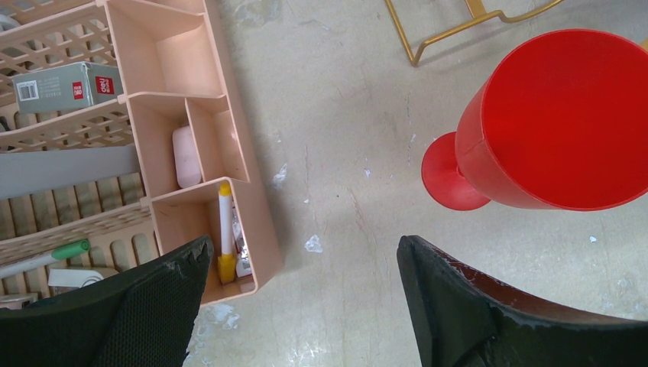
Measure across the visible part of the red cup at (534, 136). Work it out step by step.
Physical span: about 7.7 cm
Opposite edges: (534, 37), (534, 208)
Apparent span = 208 - 37 = 171 px
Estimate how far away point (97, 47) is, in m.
0.301
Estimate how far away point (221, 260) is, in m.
0.285
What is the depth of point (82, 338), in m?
0.070
